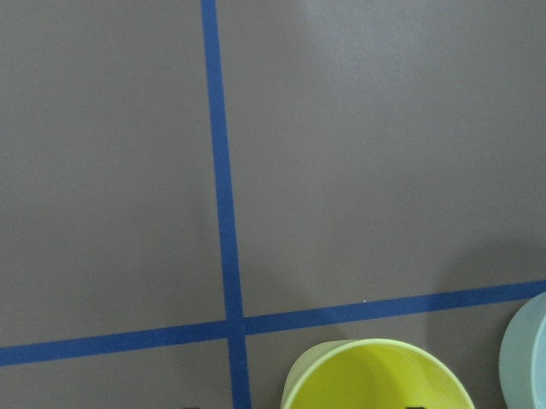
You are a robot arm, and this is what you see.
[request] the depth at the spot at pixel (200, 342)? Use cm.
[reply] 22.3 cm
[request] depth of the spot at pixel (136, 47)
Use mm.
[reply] 260 mm
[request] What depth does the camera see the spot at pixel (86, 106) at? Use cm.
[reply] 24.9 cm
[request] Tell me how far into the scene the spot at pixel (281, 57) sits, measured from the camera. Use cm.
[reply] 26.5 cm
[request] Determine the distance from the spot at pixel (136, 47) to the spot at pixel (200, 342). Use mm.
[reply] 191 mm
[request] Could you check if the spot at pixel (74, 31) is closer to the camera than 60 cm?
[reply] yes
